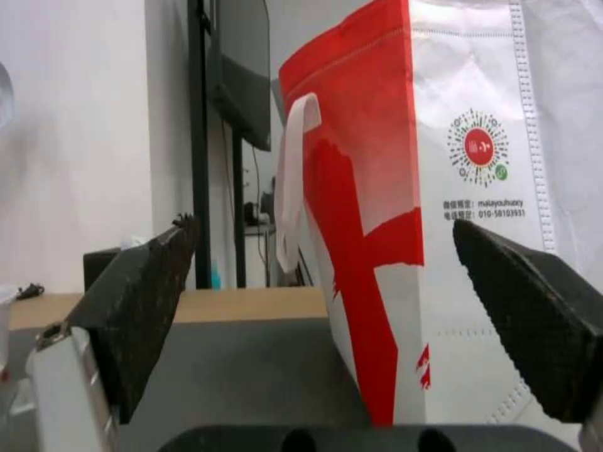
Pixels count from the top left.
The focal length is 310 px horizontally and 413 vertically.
Tell me if point [188, 127] is beyond 45 cm from the camera. Write 1 for yes and 0 for no. 1
What is the distance between point [58, 248] and point [188, 127], measured point to point? ~48.5 cm
what depth is point [58, 248] at ~87.4 cm
Which is the more faraway one, point [475, 144] or point [233, 394]? point [233, 394]
Please give distance of point [558, 190] from point [202, 285]. ~95.9 cm
